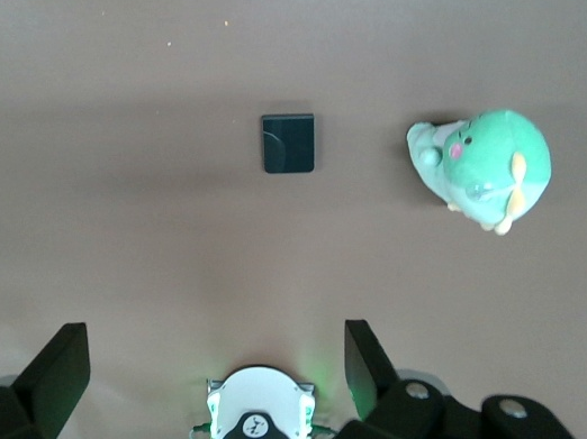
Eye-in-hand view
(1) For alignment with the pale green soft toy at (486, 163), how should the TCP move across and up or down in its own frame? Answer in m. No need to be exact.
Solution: It's 0.26 m to the right and 0.04 m up.
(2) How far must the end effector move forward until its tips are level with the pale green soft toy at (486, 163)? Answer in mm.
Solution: About 278 mm, forward only.
